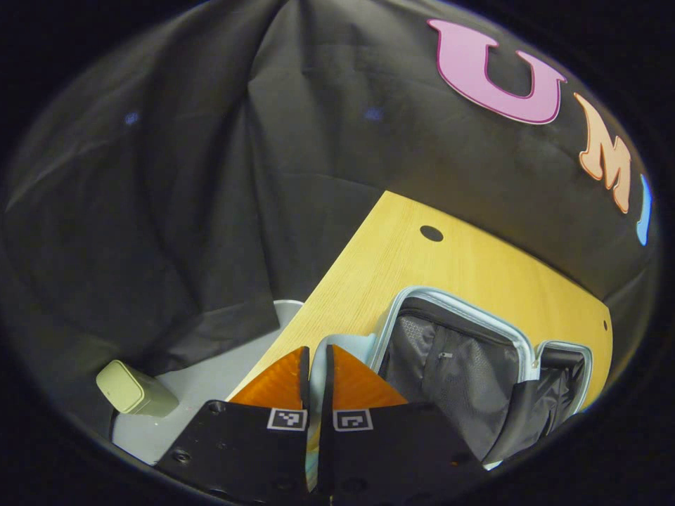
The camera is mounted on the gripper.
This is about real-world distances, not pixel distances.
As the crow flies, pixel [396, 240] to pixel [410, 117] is 0.32 metres.
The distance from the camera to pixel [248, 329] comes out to 0.82 metres.
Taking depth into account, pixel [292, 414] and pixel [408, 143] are 0.56 metres apart.
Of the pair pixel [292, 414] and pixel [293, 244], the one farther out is pixel [293, 244].
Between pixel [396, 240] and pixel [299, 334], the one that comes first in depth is pixel [299, 334].
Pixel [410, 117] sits 0.40 metres from the camera.
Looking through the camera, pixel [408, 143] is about 0.45 metres away.
